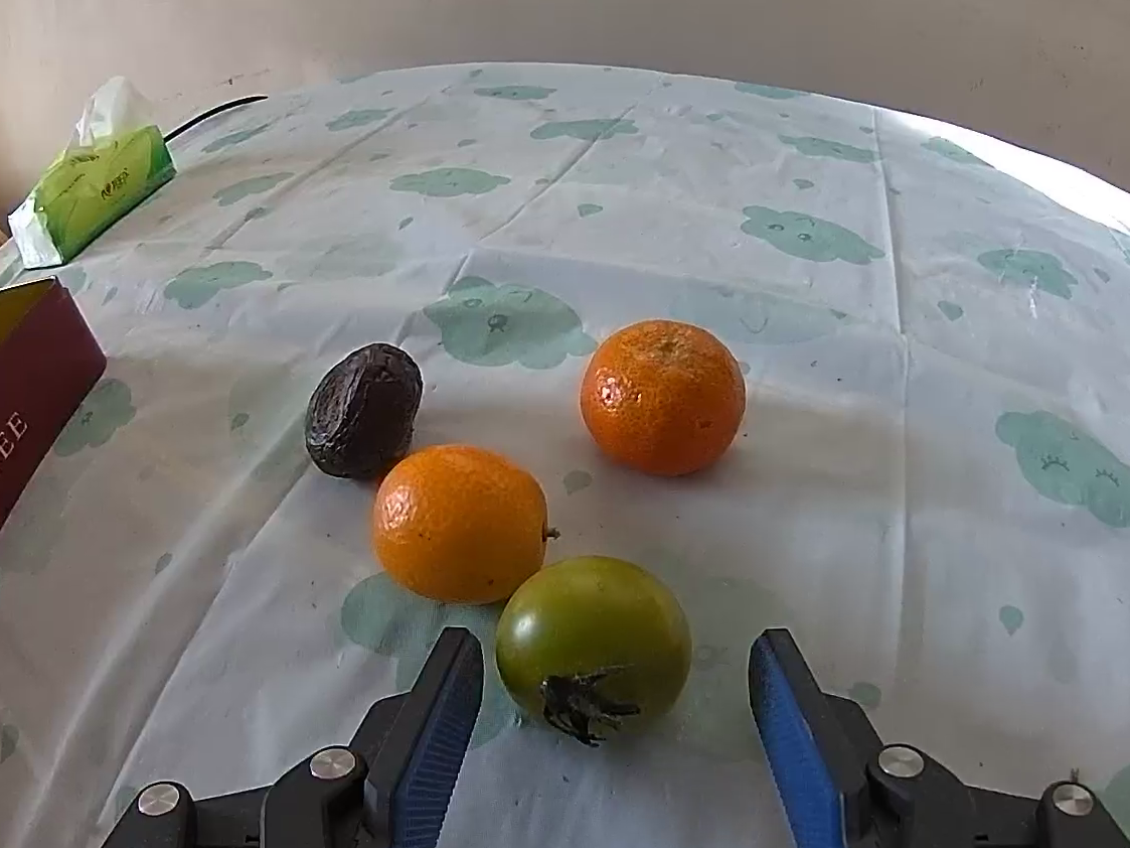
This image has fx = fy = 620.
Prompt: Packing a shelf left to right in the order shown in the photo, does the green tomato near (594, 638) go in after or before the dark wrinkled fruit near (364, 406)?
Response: After

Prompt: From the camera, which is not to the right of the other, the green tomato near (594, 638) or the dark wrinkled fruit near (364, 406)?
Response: The dark wrinkled fruit

